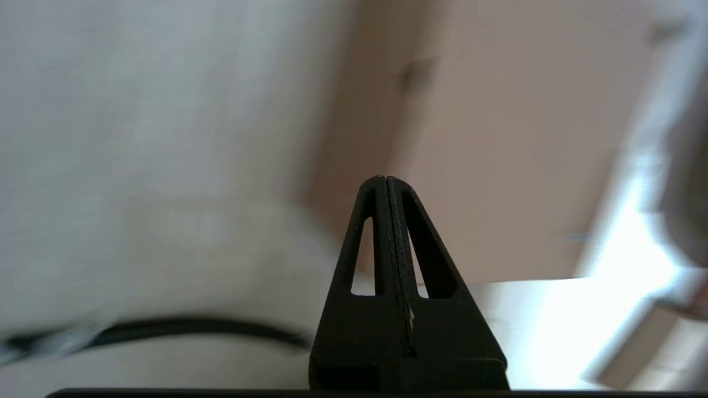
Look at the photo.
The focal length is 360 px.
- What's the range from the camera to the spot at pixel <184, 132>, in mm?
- Looks like 307 mm.
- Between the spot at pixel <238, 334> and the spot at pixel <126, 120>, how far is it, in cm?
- 25.4 cm
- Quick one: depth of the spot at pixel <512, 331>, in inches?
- Approximately 27.0 in.
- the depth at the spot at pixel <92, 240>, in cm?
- Looks like 31.0 cm.
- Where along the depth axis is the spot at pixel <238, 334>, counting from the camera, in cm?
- 41.0 cm.
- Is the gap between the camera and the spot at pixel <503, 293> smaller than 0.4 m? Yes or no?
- no
